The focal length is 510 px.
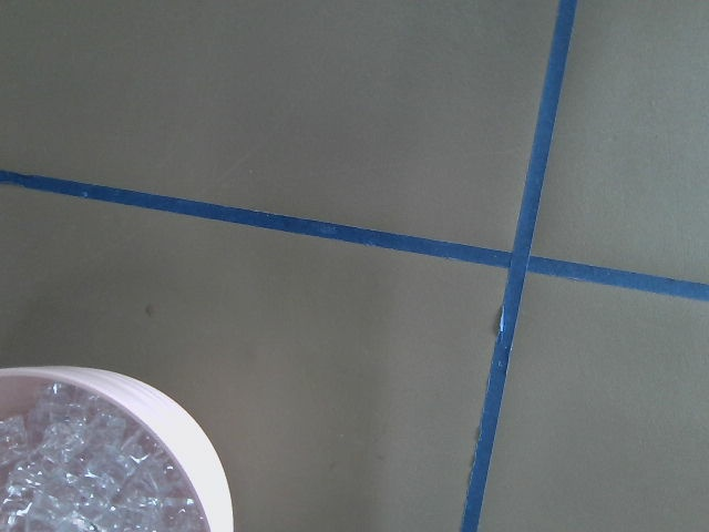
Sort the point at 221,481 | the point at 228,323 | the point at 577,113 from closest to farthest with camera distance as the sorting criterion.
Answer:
the point at 221,481
the point at 577,113
the point at 228,323

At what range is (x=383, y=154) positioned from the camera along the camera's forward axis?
32.6cm

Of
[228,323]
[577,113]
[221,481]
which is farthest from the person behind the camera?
[228,323]

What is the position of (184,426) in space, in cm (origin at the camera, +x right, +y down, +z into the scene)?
(-9.4, 8.9, 28.2)

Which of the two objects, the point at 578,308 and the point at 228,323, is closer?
the point at 578,308

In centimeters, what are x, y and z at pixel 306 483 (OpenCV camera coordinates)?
(-3.3, 14.5, 33.9)

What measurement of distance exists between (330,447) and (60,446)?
16.5 cm

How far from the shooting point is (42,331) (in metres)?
0.356

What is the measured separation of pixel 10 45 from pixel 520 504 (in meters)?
0.458

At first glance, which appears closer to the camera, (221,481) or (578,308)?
(221,481)

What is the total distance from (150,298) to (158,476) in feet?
0.372

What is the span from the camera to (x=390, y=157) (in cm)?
32.5

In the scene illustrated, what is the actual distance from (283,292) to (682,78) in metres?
0.277

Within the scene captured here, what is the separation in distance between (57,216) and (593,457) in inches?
15.21

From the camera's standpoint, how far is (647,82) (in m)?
0.307

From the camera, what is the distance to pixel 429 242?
12.78 inches

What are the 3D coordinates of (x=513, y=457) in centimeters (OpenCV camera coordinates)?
(10.0, 12.2, 32.5)

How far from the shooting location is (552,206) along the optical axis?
1.036 ft

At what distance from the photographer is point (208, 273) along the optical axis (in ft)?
1.119

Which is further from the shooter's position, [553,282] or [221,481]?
[553,282]

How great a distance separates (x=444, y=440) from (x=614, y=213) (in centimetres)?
17.6

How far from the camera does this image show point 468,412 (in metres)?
0.326

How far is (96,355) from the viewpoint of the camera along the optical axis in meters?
0.352
